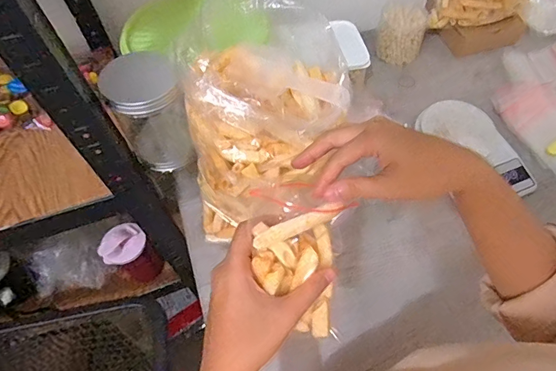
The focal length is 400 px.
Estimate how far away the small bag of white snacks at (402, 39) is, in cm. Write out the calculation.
Opposite edges: (402, 3), (402, 66)
True span: about 13.0 cm
Span in the image = 66 - 3 = 63 px
Distance from the camera = focal length * true span / span in the image = 400 * 13.0 / 63 = 82.5 cm
